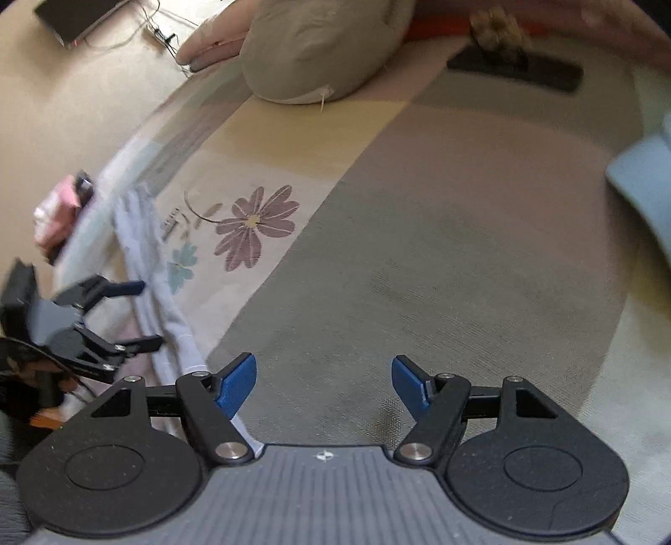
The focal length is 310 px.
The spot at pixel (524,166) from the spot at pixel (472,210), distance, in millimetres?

63

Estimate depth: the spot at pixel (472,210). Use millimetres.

196

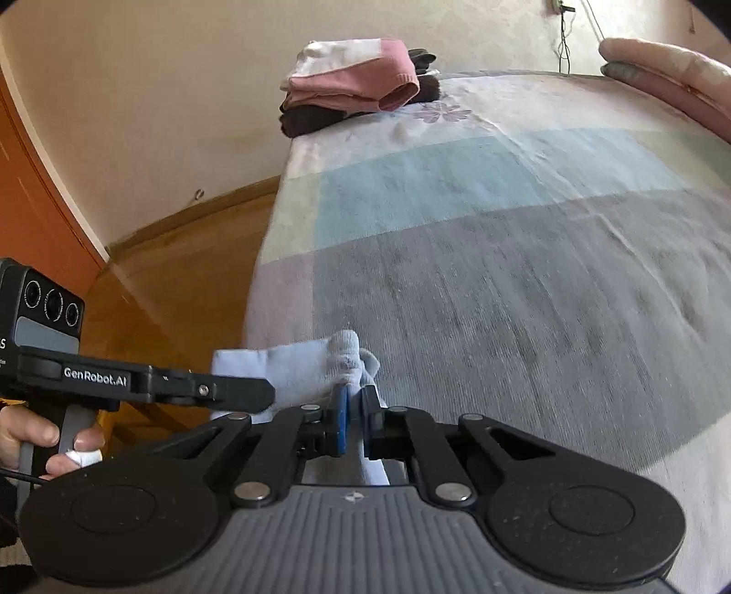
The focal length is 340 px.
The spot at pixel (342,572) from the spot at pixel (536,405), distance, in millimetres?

159

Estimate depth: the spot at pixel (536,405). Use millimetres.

162

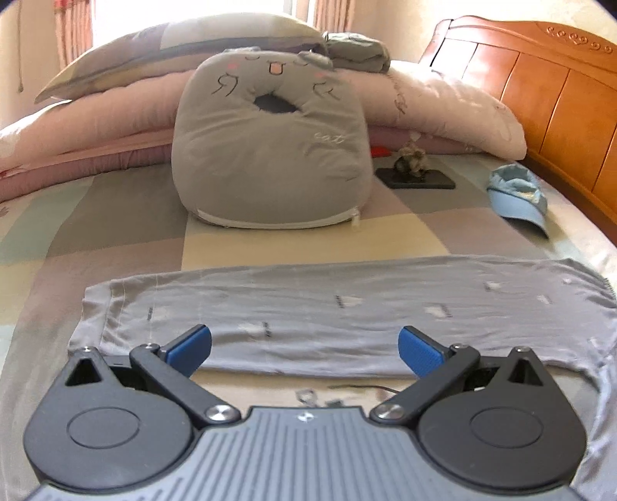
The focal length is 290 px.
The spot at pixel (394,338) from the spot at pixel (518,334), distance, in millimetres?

163

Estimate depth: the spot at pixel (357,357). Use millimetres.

243

